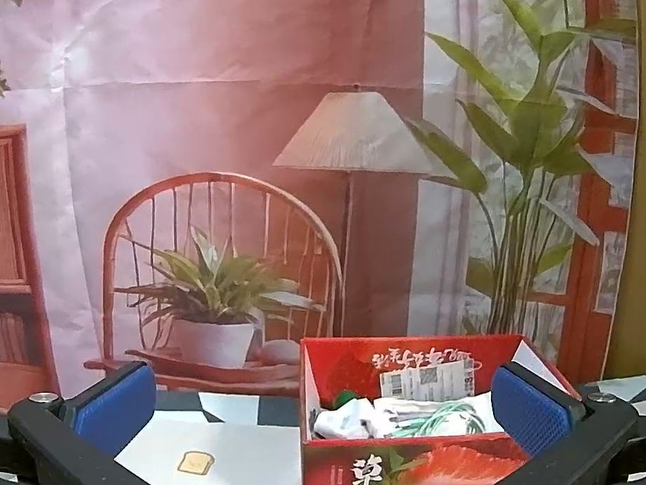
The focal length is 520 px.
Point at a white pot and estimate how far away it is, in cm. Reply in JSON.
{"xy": [204, 344], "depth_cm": 86.9}
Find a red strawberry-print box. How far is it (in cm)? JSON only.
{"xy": [429, 476], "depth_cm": 46.2}
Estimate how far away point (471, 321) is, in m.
0.861
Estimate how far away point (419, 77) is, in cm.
75.5
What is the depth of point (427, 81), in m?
0.757
